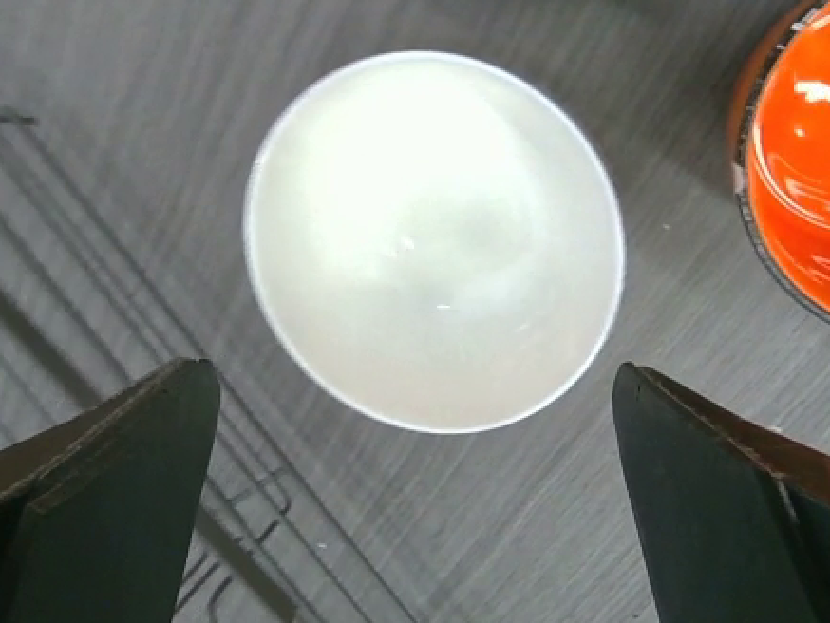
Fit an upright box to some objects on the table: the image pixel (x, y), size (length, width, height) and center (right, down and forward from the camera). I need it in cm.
- white plate: [430, 238], [11.4, 11.3, 6.3], [1.2, -2.7, 25.1] cm

